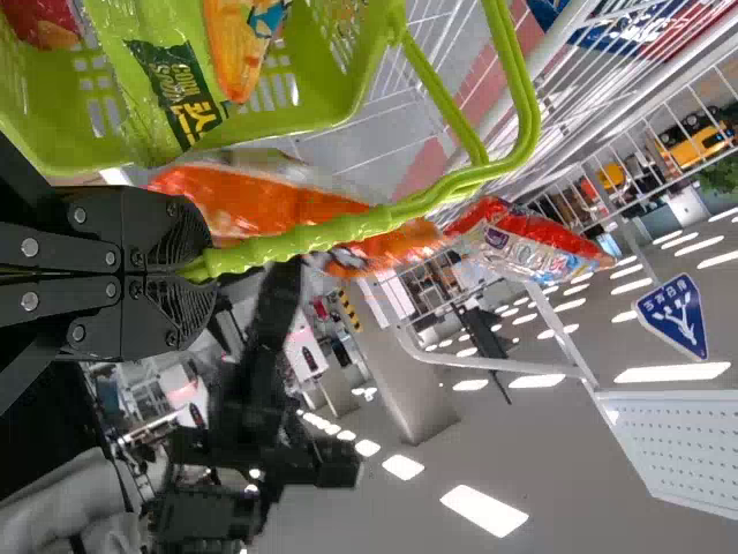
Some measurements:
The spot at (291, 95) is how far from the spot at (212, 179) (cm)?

Roughly 17.8 cm in a straight line.

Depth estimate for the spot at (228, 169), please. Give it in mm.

Somewhere near 209 mm.

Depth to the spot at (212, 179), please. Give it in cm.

Around 20.8 cm.

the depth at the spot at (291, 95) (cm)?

It's about 35.6 cm away.

